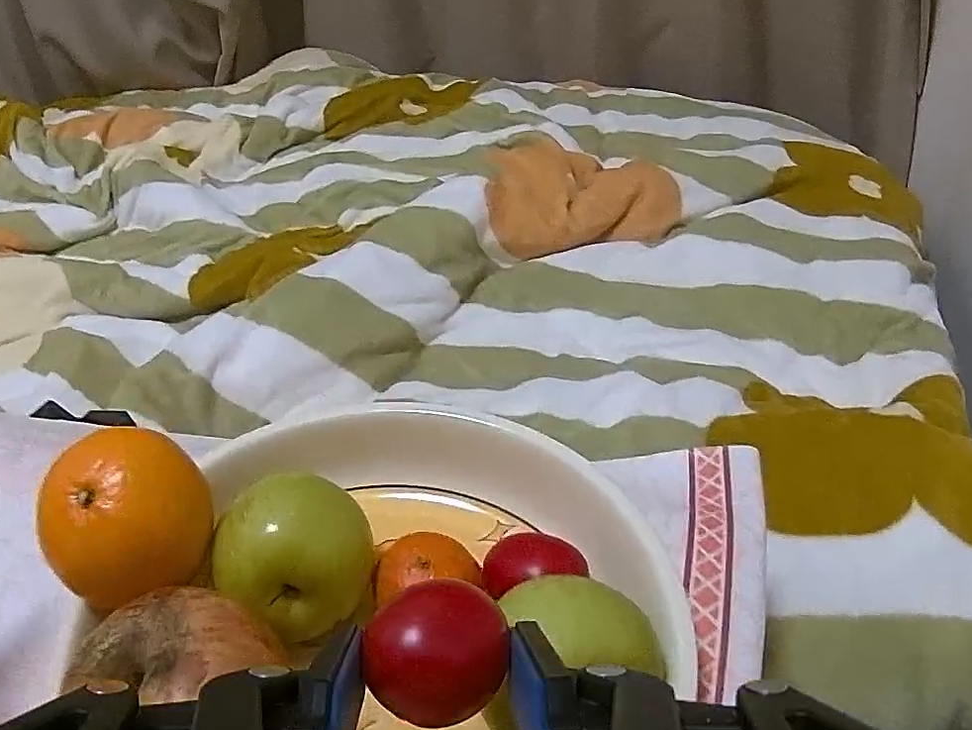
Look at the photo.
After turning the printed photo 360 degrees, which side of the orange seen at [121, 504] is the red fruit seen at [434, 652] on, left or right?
right
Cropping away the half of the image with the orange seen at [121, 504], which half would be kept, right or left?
right
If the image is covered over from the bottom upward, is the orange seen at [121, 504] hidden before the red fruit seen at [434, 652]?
no
